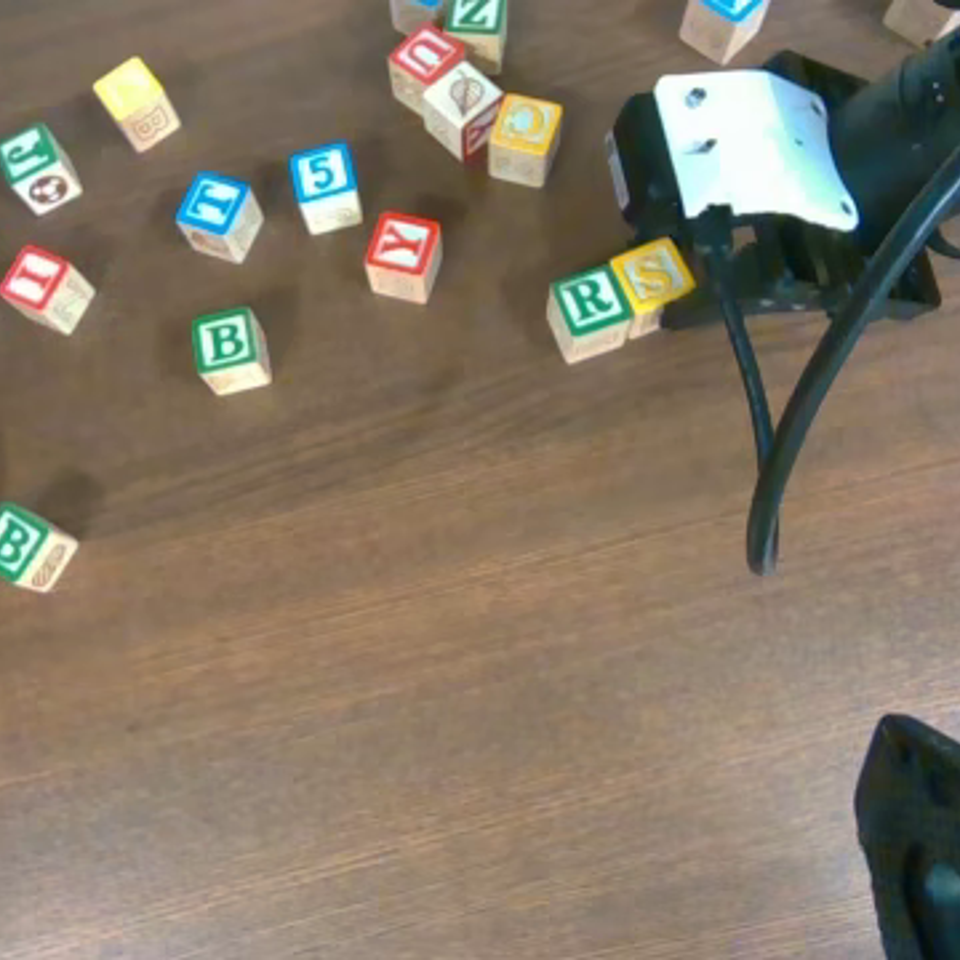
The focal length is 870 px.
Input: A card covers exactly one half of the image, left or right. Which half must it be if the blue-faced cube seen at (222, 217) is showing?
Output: right
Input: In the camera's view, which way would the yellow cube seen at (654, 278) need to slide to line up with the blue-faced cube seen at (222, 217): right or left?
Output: left
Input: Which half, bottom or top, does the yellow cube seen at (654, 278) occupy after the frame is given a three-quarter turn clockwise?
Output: top
